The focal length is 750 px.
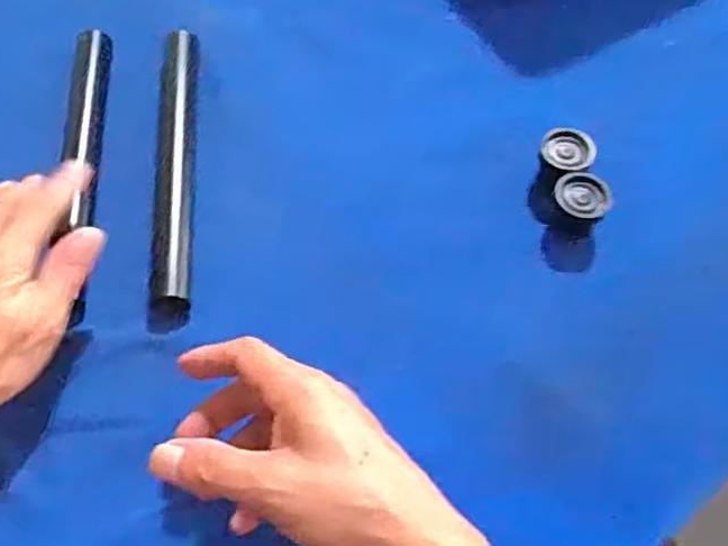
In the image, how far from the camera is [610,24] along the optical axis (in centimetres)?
59.3

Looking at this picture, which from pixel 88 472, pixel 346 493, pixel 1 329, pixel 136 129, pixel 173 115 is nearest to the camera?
pixel 346 493

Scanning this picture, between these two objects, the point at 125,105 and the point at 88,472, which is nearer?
the point at 88,472

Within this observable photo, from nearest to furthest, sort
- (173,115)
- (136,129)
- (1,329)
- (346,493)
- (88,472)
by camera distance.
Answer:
(346,493) < (1,329) < (88,472) < (173,115) < (136,129)

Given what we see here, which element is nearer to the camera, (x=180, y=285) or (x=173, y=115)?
(x=180, y=285)

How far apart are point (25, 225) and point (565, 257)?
0.33m

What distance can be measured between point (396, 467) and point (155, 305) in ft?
0.69

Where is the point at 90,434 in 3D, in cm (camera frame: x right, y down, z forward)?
(-16.0, 9.4, 44.0)

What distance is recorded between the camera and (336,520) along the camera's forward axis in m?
0.31

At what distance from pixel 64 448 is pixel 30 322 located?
0.273 ft

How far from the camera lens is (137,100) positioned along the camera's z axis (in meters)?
0.59

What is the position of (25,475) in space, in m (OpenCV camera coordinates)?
(-0.191, 0.114, 0.425)

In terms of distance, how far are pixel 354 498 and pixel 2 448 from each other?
0.23m

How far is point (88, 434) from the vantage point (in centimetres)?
44.0

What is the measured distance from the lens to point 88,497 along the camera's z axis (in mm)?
428

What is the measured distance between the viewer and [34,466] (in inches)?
16.86

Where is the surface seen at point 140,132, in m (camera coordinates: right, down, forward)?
(-0.174, -0.110, 0.588)

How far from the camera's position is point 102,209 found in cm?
53.1

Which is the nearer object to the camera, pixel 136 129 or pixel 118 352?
pixel 118 352

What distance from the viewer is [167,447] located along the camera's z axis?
1.115ft

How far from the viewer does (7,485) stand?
421 mm

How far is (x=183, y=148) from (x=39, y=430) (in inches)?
7.90
